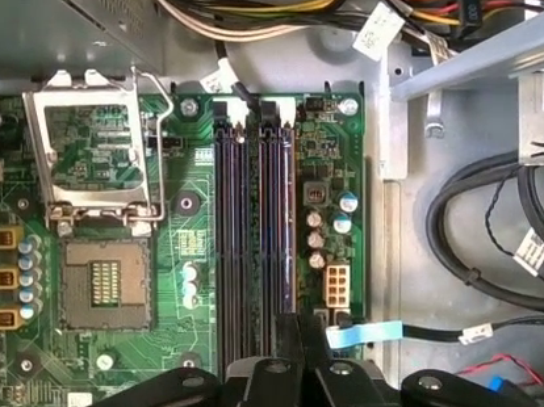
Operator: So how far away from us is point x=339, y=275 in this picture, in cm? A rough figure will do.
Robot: Approximately 23 cm.
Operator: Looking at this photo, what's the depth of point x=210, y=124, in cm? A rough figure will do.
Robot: Approximately 23 cm.
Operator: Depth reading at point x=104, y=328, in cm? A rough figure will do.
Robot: Approximately 24 cm.
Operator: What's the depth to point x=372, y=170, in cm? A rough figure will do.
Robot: Approximately 25 cm.
